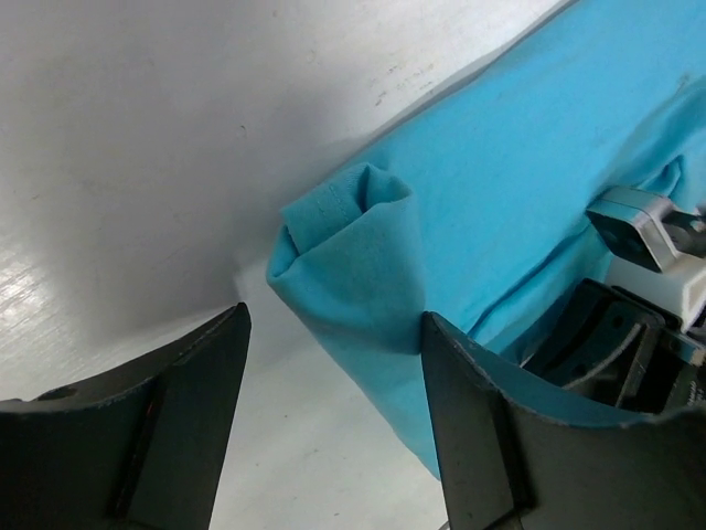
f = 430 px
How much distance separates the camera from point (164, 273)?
About 0.137 metres.
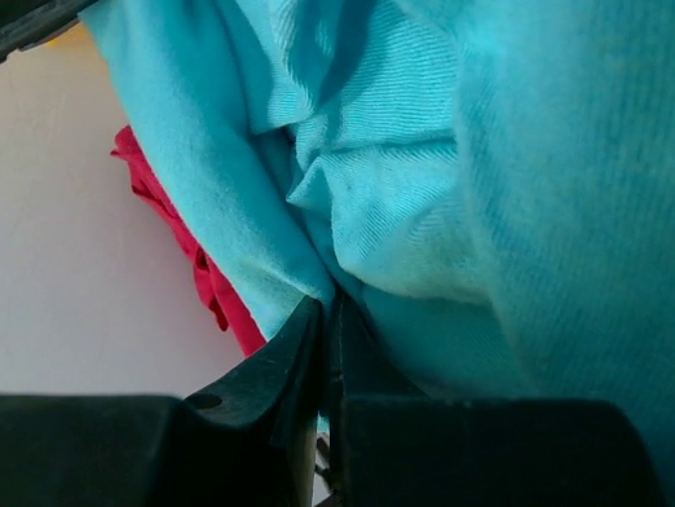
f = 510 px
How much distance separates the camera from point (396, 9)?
About 0.086 metres.
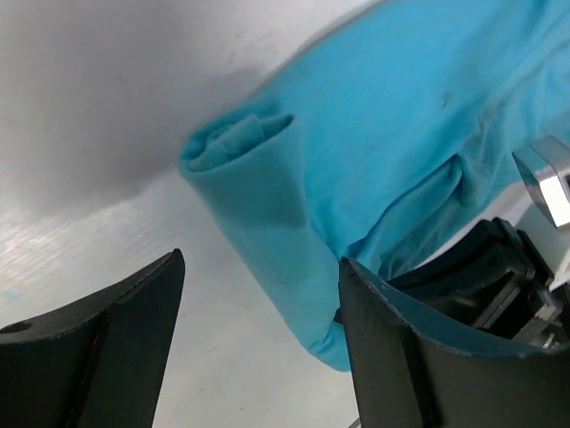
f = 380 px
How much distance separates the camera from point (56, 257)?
About 0.167 metres.
